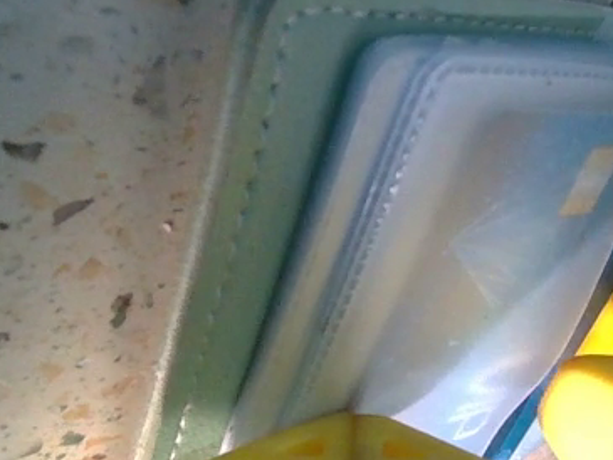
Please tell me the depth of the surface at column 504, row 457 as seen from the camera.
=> 13.2 centimetres.
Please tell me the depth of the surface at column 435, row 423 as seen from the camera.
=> 10.6 centimetres.
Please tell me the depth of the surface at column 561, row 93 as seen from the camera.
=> 7.5 centimetres.
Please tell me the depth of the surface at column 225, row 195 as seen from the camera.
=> 6.4 centimetres.
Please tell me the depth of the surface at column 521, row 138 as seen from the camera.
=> 7.5 centimetres.
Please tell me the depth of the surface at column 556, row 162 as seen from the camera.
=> 8.3 centimetres.
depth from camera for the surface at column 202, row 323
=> 7.1 centimetres.
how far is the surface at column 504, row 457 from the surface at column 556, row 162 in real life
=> 7.4 centimetres.
